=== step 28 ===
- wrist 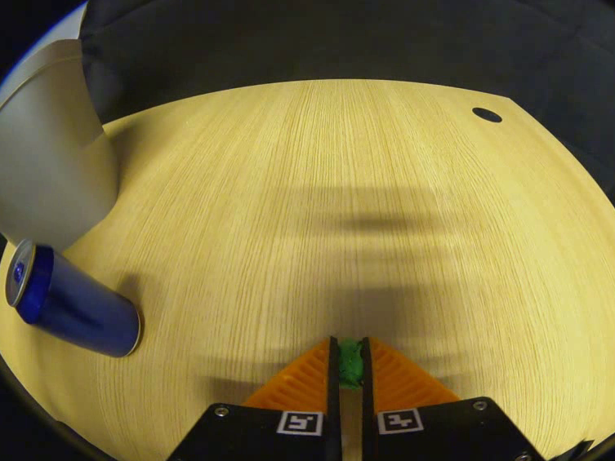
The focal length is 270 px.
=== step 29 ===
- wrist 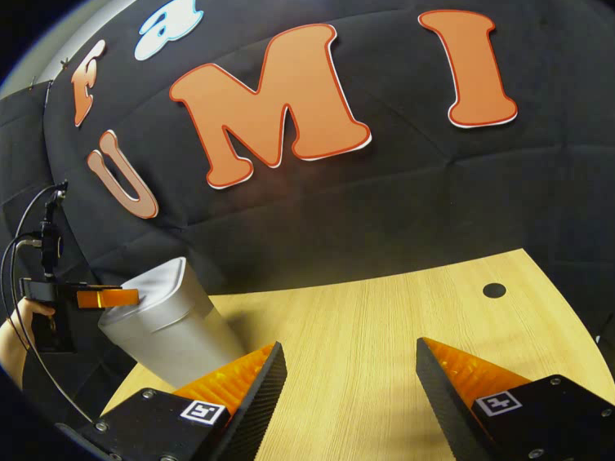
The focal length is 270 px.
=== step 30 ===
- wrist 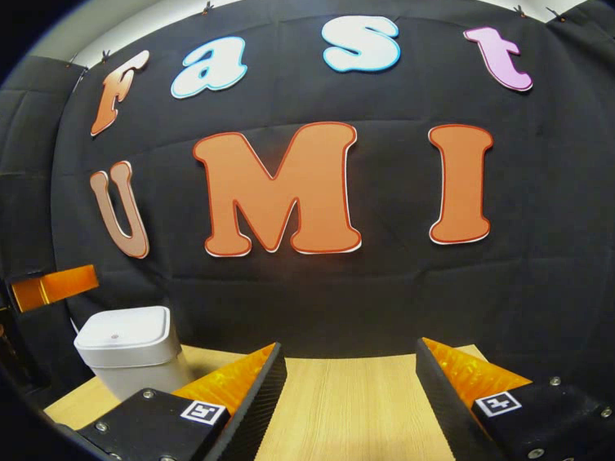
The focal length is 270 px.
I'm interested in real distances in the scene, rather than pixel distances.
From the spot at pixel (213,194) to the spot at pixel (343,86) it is 39.2 cm.
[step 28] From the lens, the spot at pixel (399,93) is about 38.7 cm away.
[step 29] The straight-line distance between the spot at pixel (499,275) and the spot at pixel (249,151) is 65.3 cm.
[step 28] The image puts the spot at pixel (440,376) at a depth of 13.5 cm.
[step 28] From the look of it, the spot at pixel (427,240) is 21.0 cm from the camera.
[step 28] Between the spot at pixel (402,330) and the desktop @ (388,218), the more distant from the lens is the desktop @ (388,218).
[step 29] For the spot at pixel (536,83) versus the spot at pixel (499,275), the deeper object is the spot at pixel (499,275).
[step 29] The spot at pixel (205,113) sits 48.4 cm from the camera.
